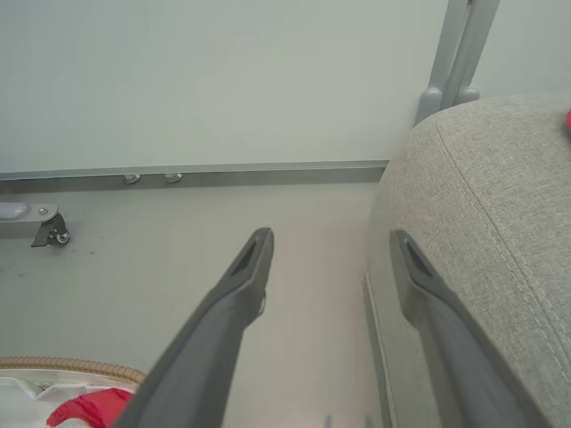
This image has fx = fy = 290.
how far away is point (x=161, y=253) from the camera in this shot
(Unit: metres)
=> about 0.601 m
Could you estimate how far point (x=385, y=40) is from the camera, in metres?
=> about 0.448 m
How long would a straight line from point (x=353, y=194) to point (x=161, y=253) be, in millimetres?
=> about 422 mm
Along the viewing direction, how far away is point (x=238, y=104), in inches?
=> about 21.6 in
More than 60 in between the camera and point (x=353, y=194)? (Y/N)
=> N
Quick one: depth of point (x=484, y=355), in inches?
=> about 2.2 in
